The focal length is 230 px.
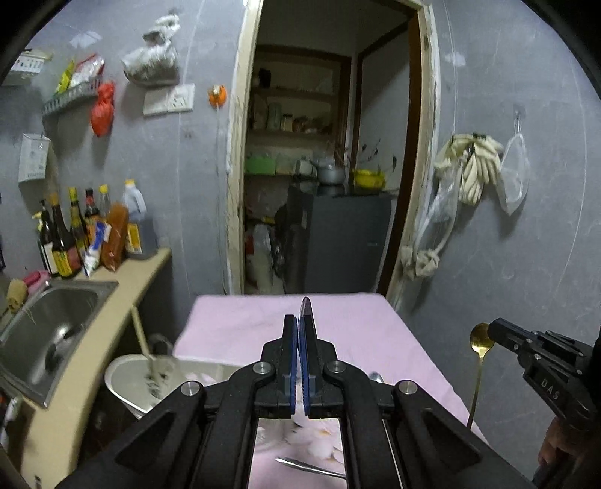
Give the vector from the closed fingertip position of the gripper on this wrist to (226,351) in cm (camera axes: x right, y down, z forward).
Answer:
(-11.9, 11.7, 22.9)

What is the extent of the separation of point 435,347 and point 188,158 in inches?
48.10

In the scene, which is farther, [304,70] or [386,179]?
[304,70]

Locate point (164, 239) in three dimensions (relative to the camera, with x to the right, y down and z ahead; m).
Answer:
(-0.456, -0.078, 0.703)

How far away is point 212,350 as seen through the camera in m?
0.358

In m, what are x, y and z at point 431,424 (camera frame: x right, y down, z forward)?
(0.042, 0.051, 0.050)

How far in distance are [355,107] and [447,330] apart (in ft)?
5.801

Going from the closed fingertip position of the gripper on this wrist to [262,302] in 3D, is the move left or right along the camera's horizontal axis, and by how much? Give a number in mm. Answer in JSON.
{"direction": "left", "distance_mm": 76}

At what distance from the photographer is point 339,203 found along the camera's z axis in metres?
1.151

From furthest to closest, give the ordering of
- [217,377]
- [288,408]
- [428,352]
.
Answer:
[428,352] > [217,377] > [288,408]

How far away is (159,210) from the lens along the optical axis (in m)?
0.657

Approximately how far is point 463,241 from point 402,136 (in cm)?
74.9

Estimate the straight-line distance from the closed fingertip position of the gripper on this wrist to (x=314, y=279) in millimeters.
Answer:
1193

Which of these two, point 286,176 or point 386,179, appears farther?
point 286,176

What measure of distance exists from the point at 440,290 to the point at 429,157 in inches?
21.87

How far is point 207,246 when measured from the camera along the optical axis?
0.753 meters

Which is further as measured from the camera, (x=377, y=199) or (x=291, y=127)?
(x=291, y=127)

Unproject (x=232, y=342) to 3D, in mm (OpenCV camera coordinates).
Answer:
(-114, 142, 380)

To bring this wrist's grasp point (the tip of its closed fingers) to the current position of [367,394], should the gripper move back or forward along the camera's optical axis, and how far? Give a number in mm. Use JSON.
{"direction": "back", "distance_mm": 68}

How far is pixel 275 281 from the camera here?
1.986m

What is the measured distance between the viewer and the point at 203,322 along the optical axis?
42.6cm

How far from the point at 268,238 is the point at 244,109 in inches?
46.84

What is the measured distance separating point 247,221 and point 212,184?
3.922 feet

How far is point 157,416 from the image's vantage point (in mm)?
49

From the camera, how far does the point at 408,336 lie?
1.467 feet

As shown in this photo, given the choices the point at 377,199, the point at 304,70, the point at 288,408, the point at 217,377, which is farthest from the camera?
the point at 304,70

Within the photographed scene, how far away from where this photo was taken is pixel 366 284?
144.9cm
